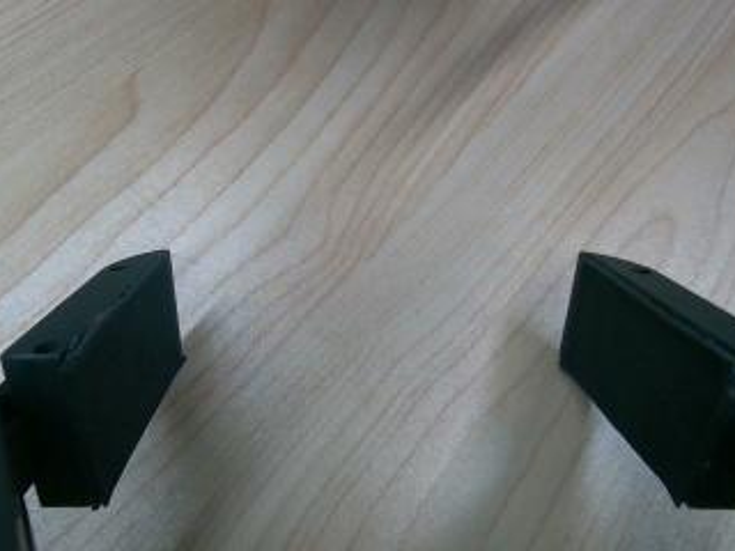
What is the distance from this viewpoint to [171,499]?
3.43 inches

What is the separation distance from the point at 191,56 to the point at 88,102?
1.20 inches

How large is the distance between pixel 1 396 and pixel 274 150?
0.268 feet

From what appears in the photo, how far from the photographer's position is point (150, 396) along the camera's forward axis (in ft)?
0.253

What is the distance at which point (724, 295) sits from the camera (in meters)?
0.113

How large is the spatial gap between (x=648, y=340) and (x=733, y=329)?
0.033 feet

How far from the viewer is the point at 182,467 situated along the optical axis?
0.090m

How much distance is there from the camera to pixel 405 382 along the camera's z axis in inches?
3.92

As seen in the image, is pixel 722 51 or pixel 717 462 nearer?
pixel 717 462

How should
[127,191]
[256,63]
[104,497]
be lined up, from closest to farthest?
[104,497] < [127,191] < [256,63]

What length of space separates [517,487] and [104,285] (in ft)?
0.259

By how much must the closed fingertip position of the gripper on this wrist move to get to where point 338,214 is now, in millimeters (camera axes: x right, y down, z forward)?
(-8, -22, 2)

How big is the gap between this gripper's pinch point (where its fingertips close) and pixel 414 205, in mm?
26

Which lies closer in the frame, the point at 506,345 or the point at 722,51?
the point at 506,345

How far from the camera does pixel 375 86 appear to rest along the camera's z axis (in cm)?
13.4

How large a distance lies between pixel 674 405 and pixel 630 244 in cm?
5.6

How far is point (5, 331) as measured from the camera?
0.098 metres

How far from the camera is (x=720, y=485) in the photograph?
67 mm

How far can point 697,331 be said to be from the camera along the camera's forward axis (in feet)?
0.220

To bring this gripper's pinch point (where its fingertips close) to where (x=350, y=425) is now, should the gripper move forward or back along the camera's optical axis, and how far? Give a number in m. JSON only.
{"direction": "back", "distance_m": 0.019}

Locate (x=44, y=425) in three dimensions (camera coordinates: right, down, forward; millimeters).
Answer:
(-40, 19, 59)

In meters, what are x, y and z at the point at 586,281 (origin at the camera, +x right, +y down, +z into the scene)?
(0.036, 0.001, 0.086)

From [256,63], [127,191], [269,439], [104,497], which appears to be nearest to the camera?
[104,497]

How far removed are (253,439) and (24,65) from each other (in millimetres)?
122

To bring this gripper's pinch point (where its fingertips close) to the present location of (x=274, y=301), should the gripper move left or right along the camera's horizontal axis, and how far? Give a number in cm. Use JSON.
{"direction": "left", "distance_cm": 2.1}

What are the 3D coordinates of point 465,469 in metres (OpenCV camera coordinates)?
(0.018, 0.036, 0.093)

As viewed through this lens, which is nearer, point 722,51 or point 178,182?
point 178,182
